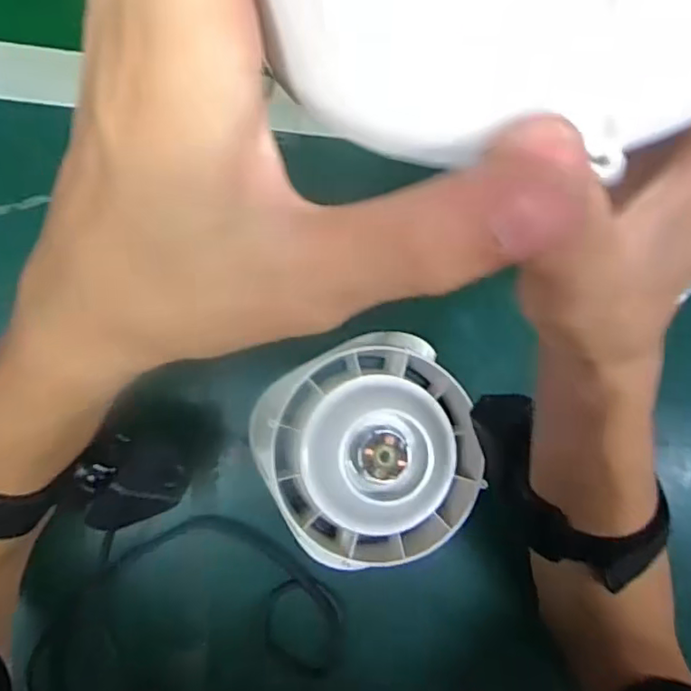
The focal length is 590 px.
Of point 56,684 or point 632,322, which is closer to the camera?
point 632,322

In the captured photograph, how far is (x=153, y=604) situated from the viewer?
1.228 feet

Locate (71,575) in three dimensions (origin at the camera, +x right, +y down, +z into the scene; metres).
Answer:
(-0.165, 0.139, 0.359)

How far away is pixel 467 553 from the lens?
0.42 m

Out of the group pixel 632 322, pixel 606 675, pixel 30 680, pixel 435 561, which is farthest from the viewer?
pixel 435 561

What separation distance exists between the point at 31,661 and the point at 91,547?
0.07 metres

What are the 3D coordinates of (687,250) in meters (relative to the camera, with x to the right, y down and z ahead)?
(0.085, -0.024, 0.148)

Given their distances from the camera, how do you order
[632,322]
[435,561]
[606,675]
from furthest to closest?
[435,561], [606,675], [632,322]

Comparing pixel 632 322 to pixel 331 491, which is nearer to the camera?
pixel 632 322

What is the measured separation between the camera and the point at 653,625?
0.31 meters

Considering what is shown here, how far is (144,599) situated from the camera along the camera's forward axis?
1.225 feet

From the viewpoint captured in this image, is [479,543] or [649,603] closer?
[649,603]

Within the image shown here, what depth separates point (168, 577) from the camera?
14.87 inches

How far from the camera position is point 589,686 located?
314 mm

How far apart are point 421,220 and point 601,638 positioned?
0.996 feet

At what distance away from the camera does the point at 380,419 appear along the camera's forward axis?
350 millimetres

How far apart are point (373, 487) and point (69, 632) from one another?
0.20 meters

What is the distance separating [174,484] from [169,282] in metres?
0.15

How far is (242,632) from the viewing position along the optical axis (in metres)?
0.38

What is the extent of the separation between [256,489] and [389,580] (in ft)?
0.36

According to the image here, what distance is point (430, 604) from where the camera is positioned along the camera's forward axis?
15.93 inches

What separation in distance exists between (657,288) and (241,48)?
0.12 meters

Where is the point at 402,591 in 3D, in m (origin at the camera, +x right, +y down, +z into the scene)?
(0.038, 0.166, 0.402)
